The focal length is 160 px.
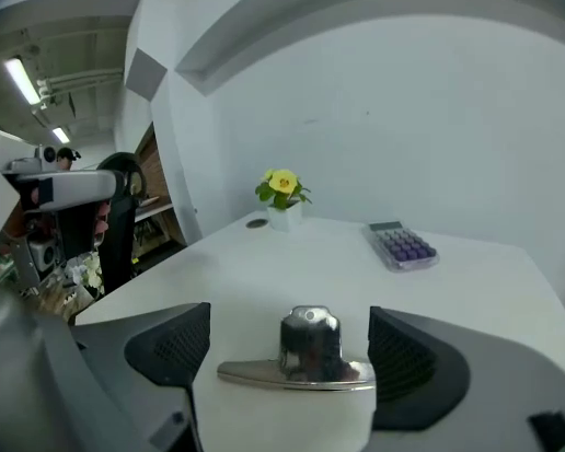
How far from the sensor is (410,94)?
27.4 cm

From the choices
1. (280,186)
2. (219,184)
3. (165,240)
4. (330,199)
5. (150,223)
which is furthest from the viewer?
(150,223)

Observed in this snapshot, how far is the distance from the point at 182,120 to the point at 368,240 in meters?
0.906

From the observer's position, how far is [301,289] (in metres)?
0.238

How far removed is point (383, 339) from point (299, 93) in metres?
0.611

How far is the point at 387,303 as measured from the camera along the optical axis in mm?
184

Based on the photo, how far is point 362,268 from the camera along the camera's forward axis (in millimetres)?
254

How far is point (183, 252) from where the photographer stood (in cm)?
39.6

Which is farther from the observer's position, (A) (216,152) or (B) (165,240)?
(B) (165,240)

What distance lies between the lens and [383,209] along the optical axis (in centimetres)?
44.2

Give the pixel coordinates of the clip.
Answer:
(306, 356)

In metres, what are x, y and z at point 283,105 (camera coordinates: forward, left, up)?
(0.493, 0.002, 0.413)

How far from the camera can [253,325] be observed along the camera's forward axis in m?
0.193

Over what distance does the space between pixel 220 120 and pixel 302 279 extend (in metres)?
0.813

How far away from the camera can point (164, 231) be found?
88.82 inches

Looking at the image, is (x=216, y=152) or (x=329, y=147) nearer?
(x=329, y=147)

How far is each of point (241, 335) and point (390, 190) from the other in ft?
1.591

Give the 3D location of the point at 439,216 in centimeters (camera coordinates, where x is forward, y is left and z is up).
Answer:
(34.4, -43.0, 2.7)
